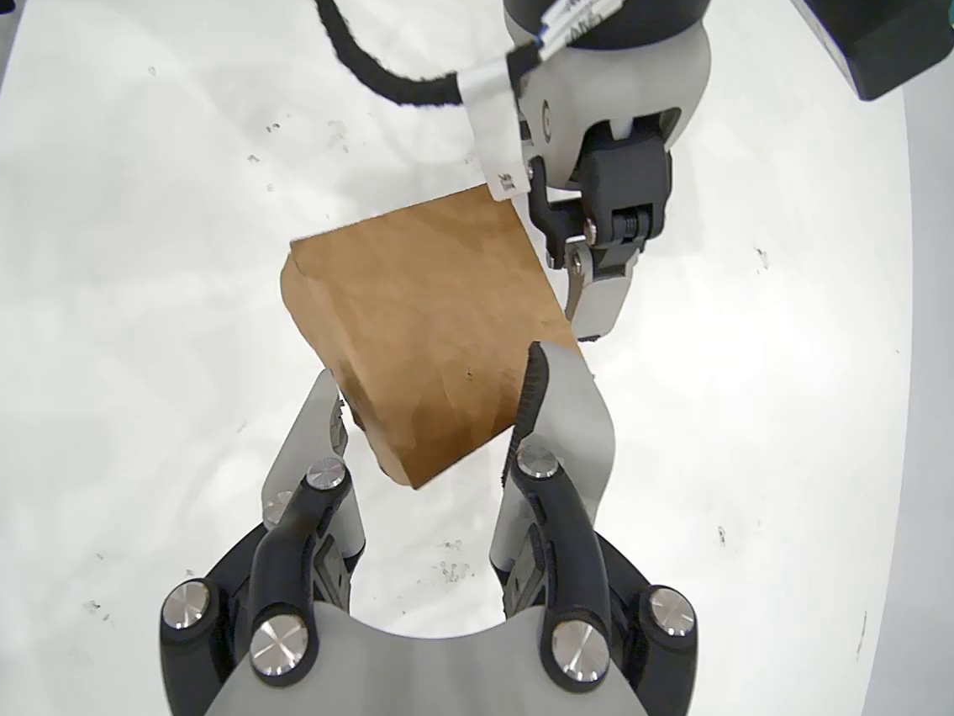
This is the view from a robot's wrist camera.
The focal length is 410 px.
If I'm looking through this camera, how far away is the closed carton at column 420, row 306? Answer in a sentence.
From where the picture was taken, the closed carton at column 420, row 306 is about 12.1 centimeters away.
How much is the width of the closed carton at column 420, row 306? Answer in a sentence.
To grasp the closed carton at column 420, row 306, the gripper must open about 7.8 centimeters.
